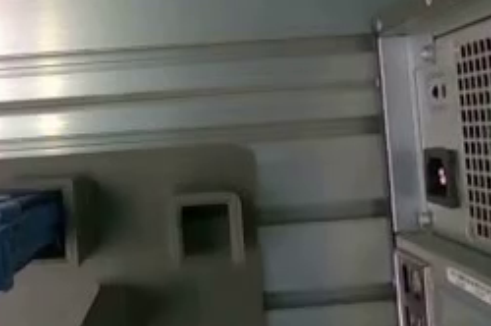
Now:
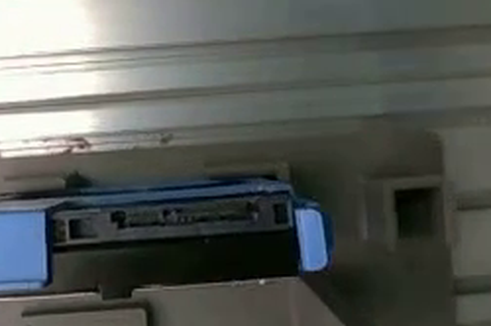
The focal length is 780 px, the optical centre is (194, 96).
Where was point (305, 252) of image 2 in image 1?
out of view
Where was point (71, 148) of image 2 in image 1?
out of view
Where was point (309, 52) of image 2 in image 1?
[122, 66]
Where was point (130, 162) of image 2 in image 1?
out of view
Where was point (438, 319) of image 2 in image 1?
out of view
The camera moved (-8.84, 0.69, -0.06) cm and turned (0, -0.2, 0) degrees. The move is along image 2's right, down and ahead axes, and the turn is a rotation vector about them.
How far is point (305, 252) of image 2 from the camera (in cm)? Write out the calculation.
Same point in image 1: out of view, so can't triangulate
Depth by eye ≈ 20.4 cm
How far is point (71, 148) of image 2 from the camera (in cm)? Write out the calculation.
Same point in image 1: out of view, so can't triangulate
Depth by eye ≈ 37.2 cm
